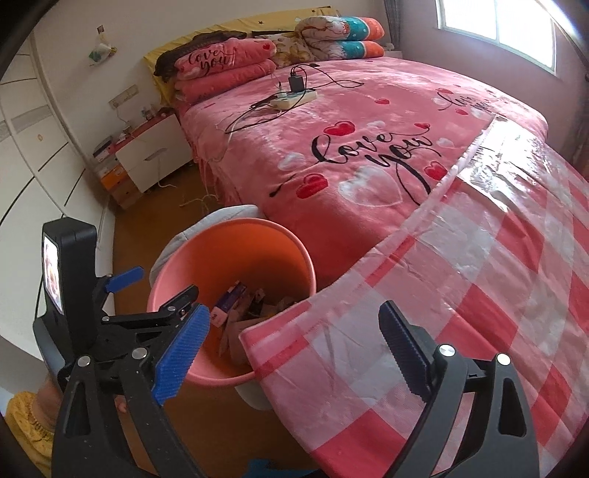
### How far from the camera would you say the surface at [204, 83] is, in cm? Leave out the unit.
100

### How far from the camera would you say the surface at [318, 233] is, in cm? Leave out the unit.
32

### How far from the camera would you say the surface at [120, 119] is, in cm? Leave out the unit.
116

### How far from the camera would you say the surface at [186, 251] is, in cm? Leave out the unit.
29

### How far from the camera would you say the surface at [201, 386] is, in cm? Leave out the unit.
18

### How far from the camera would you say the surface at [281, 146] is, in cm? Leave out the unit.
47

